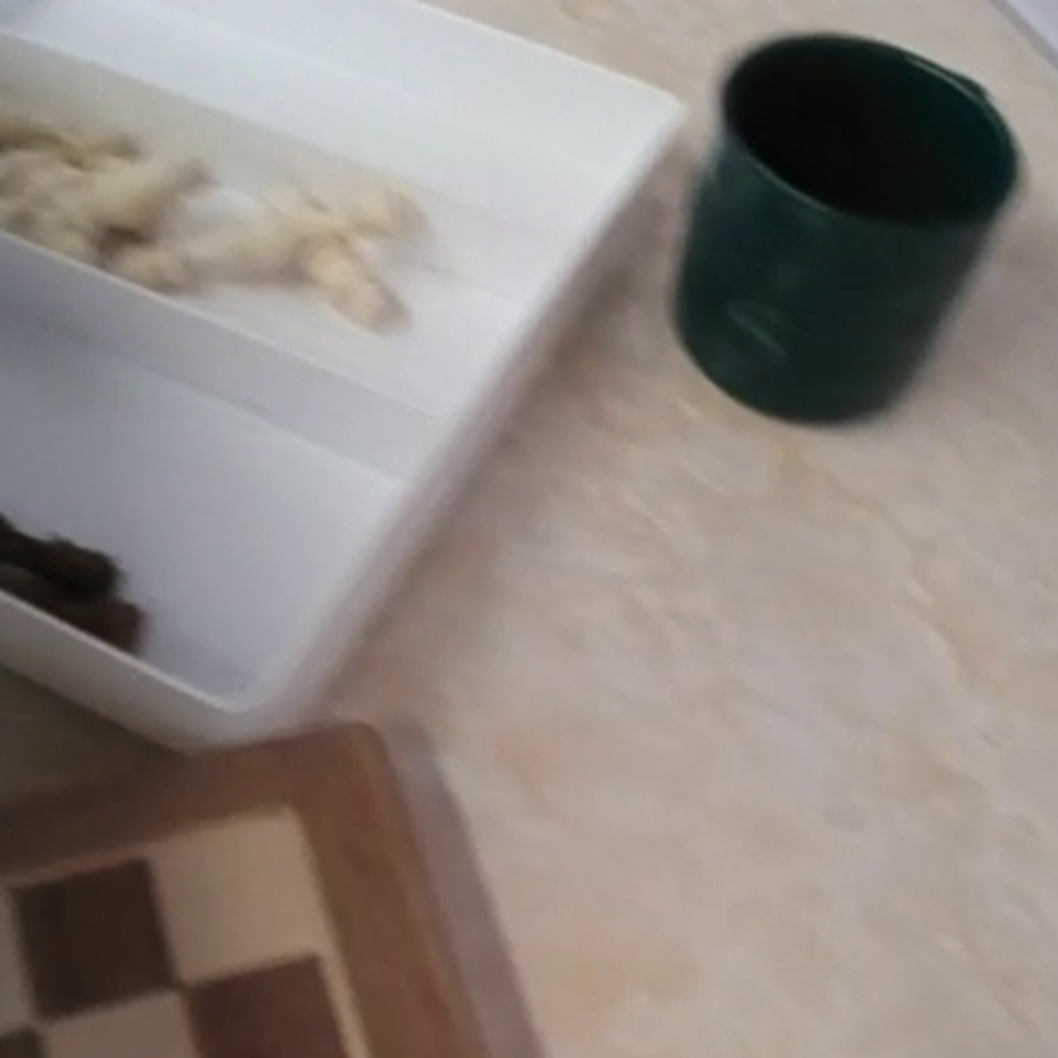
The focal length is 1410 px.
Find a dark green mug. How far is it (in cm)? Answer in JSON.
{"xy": [863, 172], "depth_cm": 42.4}
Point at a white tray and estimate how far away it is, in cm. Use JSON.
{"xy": [263, 453], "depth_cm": 37.6}
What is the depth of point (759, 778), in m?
0.35
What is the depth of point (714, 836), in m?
0.34
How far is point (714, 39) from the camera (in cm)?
52.9
